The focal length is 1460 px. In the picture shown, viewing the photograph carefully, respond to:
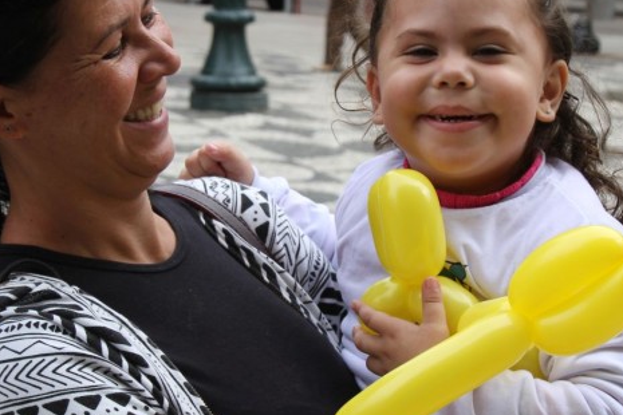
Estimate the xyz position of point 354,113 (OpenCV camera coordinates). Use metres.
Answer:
(0.07, -0.14, 2.24)

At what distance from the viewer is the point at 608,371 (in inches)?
61.6

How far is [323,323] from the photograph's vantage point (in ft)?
6.29

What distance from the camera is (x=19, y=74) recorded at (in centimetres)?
156

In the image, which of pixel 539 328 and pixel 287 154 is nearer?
pixel 539 328

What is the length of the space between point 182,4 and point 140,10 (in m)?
23.6

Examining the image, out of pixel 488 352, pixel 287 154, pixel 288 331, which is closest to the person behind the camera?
pixel 488 352

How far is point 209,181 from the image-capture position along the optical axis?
2018 millimetres

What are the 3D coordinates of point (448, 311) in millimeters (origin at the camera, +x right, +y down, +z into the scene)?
(145, 110, 1575)

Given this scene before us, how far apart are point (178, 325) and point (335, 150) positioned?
295 inches

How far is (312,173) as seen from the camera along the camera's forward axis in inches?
319

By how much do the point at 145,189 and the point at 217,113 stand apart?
9112 millimetres

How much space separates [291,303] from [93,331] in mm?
395

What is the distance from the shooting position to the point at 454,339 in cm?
142

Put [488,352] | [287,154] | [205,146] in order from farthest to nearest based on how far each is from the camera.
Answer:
1. [287,154]
2. [205,146]
3. [488,352]

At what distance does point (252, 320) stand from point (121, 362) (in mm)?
258

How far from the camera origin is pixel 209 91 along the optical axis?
10819 millimetres

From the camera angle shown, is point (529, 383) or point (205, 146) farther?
point (205, 146)

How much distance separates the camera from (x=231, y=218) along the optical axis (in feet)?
6.15

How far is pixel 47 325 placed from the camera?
1.44 meters

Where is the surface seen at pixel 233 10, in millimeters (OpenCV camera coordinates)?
(-585, -1489, 10969)

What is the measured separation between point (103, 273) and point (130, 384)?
19 cm
